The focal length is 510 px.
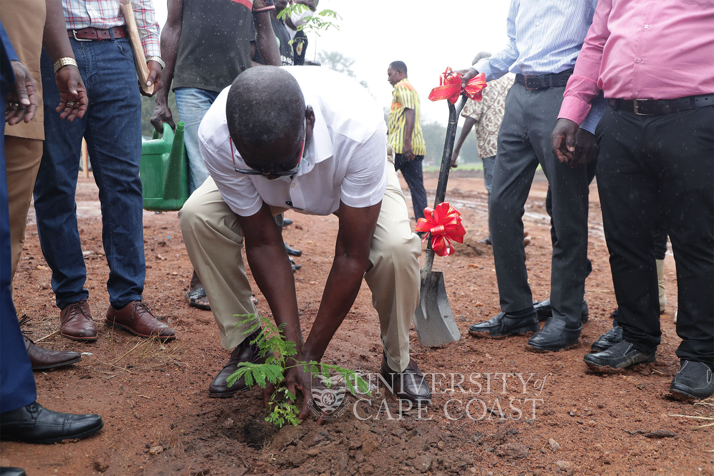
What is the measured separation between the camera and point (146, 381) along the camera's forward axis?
2244 millimetres

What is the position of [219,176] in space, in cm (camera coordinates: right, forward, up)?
(-53, 194, 24)

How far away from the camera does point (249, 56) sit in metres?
3.44

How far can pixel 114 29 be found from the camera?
257 cm

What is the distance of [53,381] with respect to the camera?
2.12 meters

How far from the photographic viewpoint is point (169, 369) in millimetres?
2377

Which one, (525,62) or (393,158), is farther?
(525,62)

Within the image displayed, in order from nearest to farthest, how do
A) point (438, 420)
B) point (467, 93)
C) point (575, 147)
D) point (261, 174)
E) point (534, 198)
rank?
1. point (261, 174)
2. point (438, 420)
3. point (575, 147)
4. point (467, 93)
5. point (534, 198)

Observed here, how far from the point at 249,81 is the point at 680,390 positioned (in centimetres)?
217

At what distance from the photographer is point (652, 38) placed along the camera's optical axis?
2229 mm

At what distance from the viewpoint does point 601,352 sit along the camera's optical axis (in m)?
2.56

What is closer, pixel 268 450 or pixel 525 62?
pixel 268 450

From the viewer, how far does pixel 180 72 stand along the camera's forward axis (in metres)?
3.27

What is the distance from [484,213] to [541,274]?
529 cm

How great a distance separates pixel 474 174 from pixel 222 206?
2699cm

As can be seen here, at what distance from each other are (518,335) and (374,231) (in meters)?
1.53

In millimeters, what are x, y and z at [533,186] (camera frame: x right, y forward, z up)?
(6185, 17750, 1806)

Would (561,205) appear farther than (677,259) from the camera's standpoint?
Yes

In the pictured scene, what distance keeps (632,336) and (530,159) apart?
1.09m

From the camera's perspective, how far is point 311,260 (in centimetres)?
478

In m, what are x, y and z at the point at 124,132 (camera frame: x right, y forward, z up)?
(-1.20, 2.61, 0.55)

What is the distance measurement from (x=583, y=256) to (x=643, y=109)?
0.85m

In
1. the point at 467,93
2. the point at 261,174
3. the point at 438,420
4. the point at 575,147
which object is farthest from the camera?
the point at 467,93
